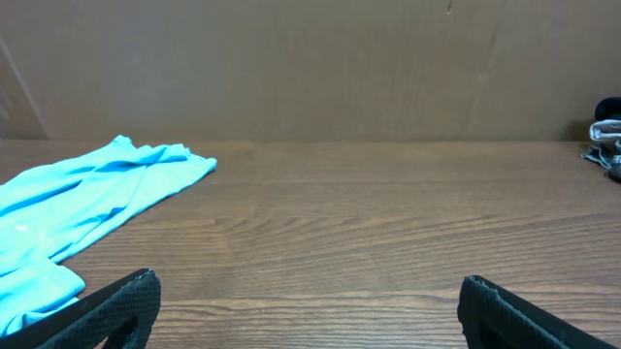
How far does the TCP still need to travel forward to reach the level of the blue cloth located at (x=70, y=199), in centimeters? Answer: Around 27.6 cm to go.
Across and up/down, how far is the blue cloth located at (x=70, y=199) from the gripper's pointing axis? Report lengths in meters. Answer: Move the gripper 0.311 m left and 0.133 m down.
